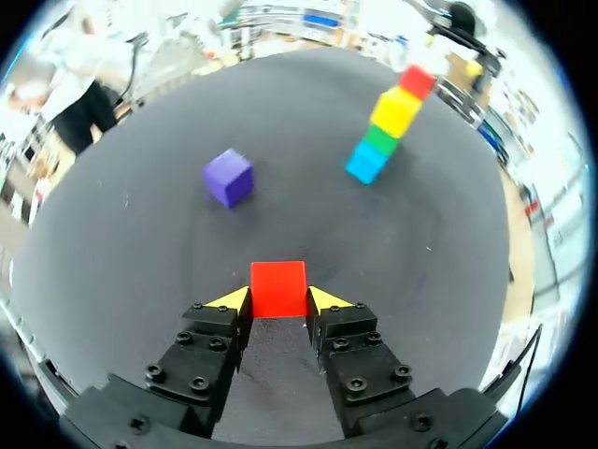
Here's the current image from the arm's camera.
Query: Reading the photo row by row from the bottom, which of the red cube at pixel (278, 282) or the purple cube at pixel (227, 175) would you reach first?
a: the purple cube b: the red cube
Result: b
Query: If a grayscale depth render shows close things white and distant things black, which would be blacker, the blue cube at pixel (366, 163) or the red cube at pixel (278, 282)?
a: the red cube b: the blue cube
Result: b
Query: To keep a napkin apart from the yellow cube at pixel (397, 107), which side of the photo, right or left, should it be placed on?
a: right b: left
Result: b
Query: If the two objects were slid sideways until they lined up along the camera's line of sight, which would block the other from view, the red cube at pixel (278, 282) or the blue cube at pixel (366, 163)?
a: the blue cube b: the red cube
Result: b
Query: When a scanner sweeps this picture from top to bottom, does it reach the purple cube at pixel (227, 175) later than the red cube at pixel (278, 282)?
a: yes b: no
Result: b
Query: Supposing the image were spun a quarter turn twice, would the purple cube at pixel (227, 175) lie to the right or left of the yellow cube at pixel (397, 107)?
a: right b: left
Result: a
